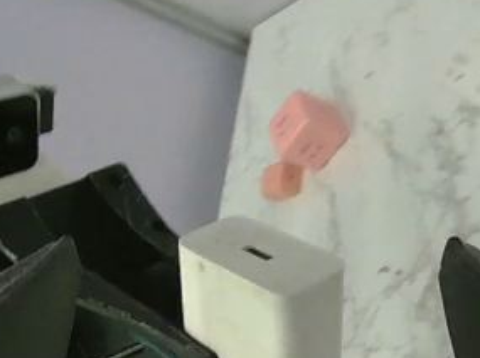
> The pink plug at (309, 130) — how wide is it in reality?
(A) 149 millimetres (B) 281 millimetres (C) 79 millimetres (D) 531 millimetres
(C) 79 millimetres
